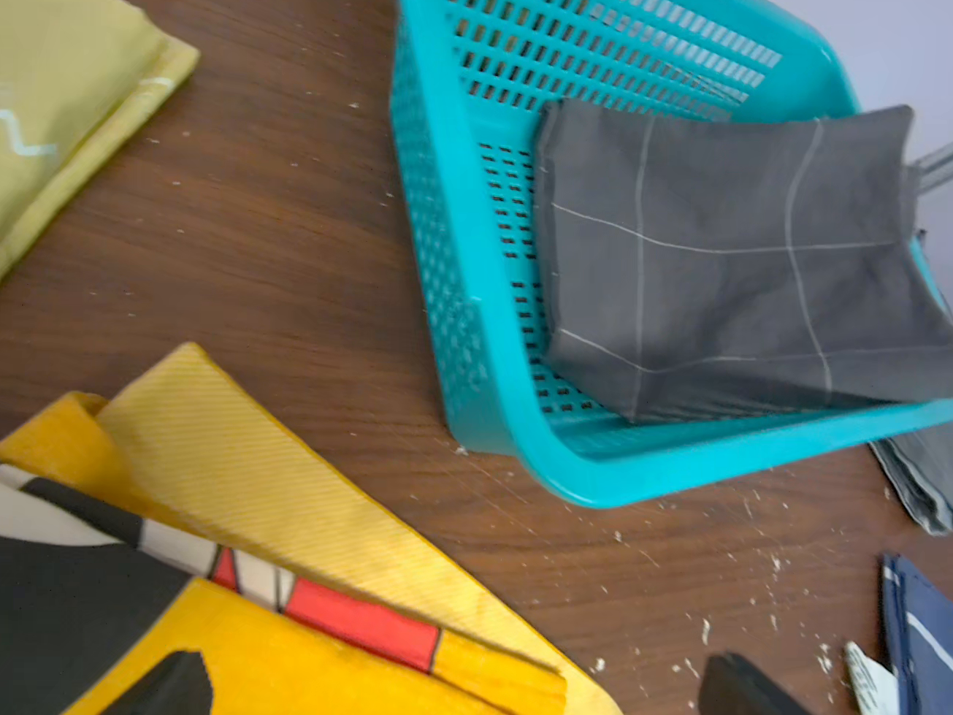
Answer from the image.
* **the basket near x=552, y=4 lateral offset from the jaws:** Right by 5.2 centimeters.
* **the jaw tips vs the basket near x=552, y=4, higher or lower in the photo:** Lower.
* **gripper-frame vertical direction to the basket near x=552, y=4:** Up.
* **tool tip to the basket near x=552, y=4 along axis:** 25.5 centimeters.
